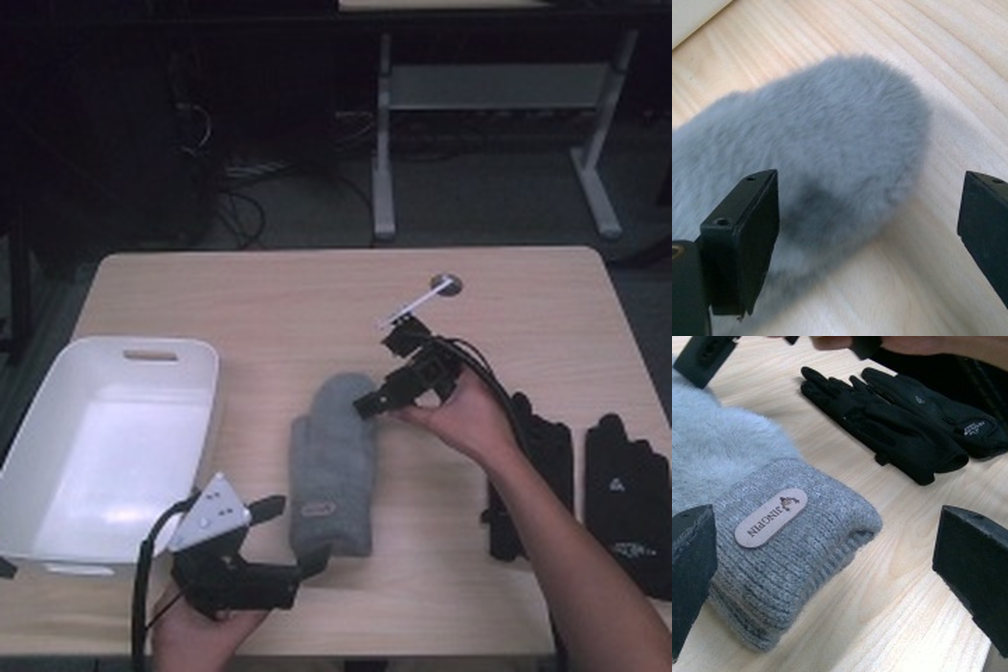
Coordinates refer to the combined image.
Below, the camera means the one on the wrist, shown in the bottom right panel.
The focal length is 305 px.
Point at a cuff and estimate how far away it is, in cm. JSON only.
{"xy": [783, 518], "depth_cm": 14.2}
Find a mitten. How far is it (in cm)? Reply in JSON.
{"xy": [679, 425], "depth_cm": 18.0}
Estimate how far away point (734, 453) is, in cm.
17.2
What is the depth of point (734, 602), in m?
0.14
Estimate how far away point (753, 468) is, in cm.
16.6
